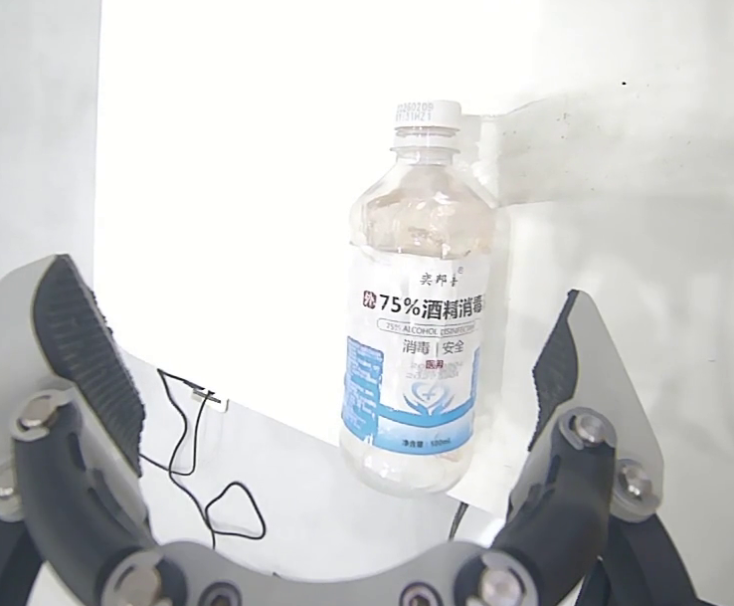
less depth (pixel (132, 104) vs pixel (82, 111)) - pixel (132, 104)
pixel (485, 1) camera range - 8.5 inches
spatial distance pixel (485, 1) to pixel (132, 104) - 9.0 inches
camera depth of pixel (261, 110) - 10.6 inches
sensor-to-pixel (287, 535) distance - 46.5 inches
depth at pixel (8, 124) - 45.8 inches
depth of pixel (368, 534) - 43.3 inches
3D dist pixel (261, 110) to pixel (287, 535) - 45.1 inches
